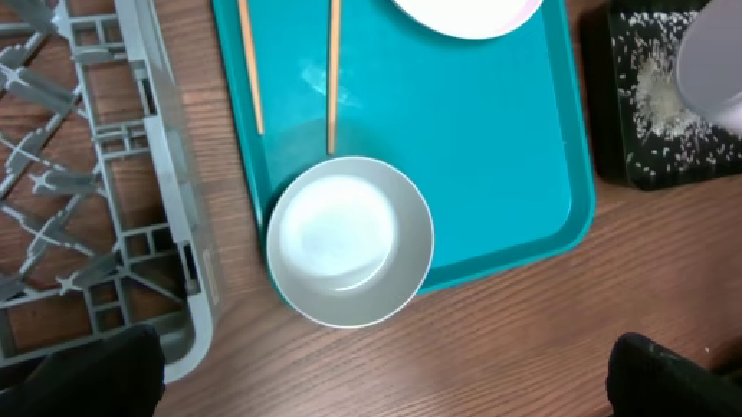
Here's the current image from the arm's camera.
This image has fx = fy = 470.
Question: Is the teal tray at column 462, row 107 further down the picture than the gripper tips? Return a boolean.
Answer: False

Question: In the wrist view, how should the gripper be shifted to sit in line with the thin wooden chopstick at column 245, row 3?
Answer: Left 106 mm and up 41 mm

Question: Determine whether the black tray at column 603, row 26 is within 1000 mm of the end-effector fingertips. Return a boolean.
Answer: True

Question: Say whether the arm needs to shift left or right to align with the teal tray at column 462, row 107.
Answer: Right

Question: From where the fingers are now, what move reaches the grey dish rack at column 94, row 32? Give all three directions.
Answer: Left 198 mm, up 27 mm and forward 254 mm

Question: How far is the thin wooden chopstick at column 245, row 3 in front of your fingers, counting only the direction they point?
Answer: 296 mm

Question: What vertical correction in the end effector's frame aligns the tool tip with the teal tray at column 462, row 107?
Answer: Down 46 mm

